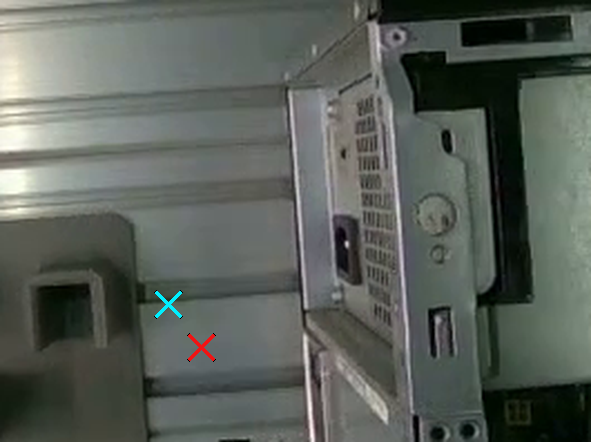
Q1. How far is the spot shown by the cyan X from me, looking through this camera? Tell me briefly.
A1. About 37.2 centimeters.

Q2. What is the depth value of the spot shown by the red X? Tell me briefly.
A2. Depth: 37.5 centimeters.

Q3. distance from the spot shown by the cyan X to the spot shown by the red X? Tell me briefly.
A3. About 2.3 centimeters apart.

